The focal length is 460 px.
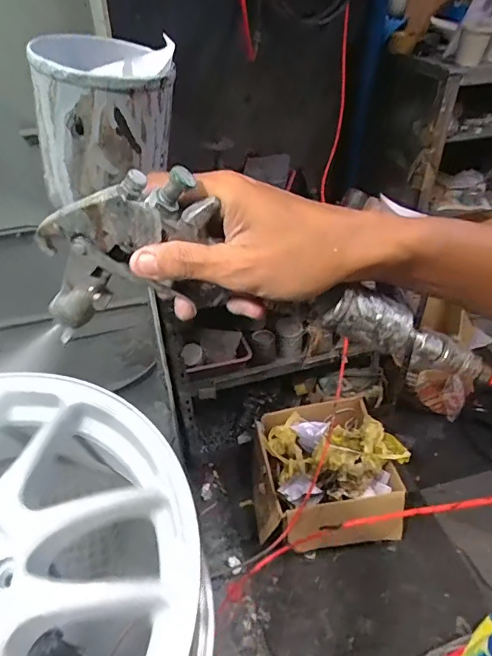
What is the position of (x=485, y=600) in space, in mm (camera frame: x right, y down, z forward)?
(637, 723, 1211)

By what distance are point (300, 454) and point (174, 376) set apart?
0.44 m

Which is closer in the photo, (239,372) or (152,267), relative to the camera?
(152,267)

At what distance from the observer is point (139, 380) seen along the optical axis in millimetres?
1681

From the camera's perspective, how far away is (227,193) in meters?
0.26

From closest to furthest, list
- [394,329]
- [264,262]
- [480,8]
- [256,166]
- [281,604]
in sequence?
1. [264,262]
2. [394,329]
3. [480,8]
4. [281,604]
5. [256,166]

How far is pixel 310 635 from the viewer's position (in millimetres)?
1212

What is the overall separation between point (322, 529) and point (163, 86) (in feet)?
4.03

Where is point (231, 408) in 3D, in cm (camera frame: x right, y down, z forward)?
(-5.4, 29.4, 165.6)

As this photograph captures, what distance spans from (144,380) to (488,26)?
144.4cm

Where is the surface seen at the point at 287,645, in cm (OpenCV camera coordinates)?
(10.8, 82.6, 118.7)

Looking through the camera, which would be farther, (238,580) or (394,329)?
(238,580)

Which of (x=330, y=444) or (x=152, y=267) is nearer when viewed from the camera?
(x=152, y=267)

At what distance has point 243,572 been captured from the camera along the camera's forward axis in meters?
1.29

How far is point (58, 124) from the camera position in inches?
10.00

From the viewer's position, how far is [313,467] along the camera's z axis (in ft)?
4.40

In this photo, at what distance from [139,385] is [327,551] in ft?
2.79

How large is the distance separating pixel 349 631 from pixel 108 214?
1.34 m

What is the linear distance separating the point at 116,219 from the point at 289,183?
1.60 meters

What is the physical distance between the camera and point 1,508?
0.44 m

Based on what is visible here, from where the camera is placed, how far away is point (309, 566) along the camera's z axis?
1.31m

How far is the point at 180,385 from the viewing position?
1.32 meters

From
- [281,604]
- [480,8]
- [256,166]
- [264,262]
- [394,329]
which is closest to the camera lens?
[264,262]
